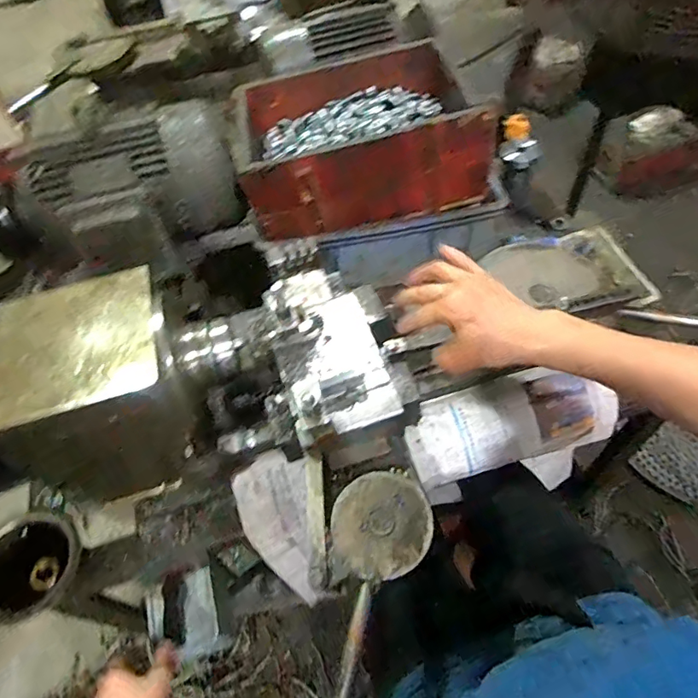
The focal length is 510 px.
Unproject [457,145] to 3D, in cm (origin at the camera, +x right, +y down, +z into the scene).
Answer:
(15.3, -28.5, 71.3)

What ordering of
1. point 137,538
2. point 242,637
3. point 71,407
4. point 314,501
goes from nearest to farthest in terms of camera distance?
point 71,407, point 314,501, point 137,538, point 242,637

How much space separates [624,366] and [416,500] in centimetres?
23.0

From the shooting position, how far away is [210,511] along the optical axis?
71.6 centimetres

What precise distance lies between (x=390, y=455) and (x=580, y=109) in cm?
234.5

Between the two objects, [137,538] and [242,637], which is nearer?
[137,538]

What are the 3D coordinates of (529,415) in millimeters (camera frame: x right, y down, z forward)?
(253, 93, 714)

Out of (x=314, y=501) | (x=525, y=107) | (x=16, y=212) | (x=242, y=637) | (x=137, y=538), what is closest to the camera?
(x=314, y=501)

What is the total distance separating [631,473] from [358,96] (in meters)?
1.215

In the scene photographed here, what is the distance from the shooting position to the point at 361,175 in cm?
73.8

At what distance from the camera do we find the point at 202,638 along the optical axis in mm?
679

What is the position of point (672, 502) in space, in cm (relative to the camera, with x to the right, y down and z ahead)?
(87.1, 41.2, 136.8)

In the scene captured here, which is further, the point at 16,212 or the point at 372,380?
the point at 16,212

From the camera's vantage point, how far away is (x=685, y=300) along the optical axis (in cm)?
172.7

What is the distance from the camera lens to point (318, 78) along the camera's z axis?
2.872 ft

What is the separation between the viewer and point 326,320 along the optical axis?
62.5 cm

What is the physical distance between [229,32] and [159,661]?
4.156 feet

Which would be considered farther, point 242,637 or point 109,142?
point 242,637

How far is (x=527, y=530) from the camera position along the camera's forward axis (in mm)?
704

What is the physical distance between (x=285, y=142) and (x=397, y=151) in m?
0.223

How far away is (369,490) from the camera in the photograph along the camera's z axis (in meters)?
0.519

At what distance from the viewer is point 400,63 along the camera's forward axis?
2.832 ft

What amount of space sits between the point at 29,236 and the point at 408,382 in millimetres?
613
